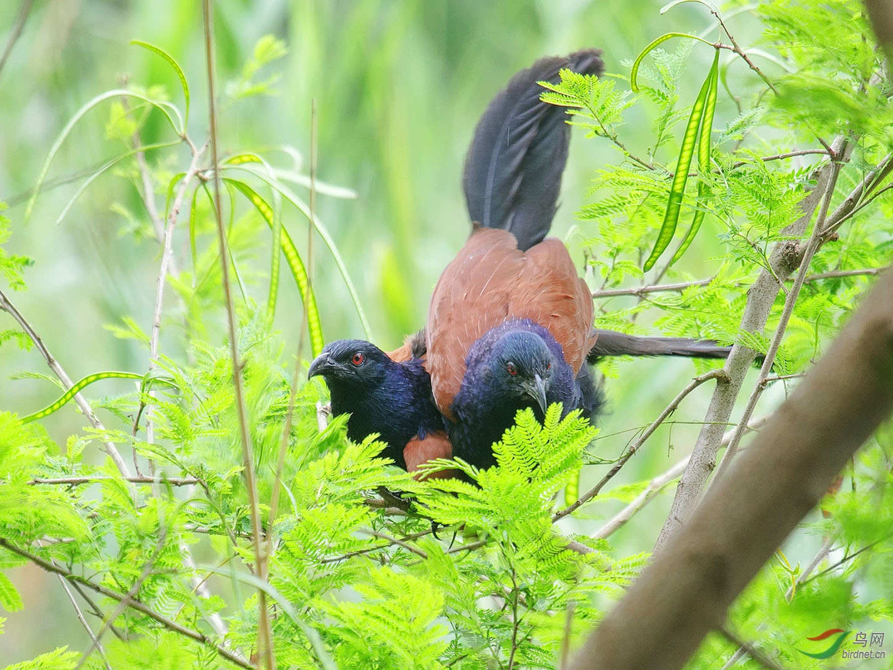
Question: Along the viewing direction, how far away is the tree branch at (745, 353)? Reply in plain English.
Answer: Somewhere near 860 mm.

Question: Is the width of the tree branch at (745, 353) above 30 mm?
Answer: no

